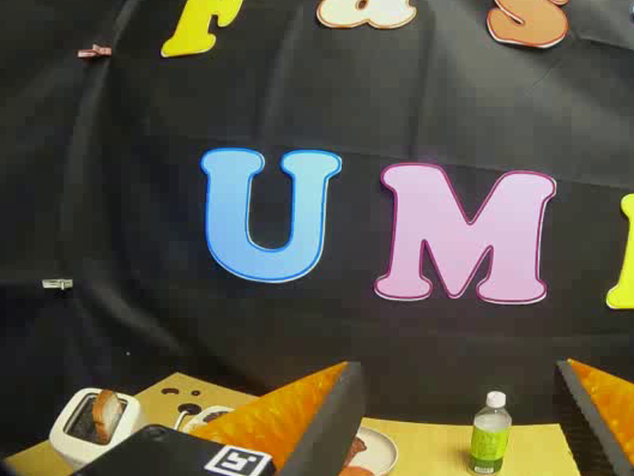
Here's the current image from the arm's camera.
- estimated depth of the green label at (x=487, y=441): 495 millimetres
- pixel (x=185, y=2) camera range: 896 millimetres
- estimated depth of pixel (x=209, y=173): 878 millimetres
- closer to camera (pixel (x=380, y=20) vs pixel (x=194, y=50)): Pixel (x=380, y=20)
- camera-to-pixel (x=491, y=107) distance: 679 millimetres
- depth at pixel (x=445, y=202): 721 millimetres
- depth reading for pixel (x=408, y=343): 775 millimetres
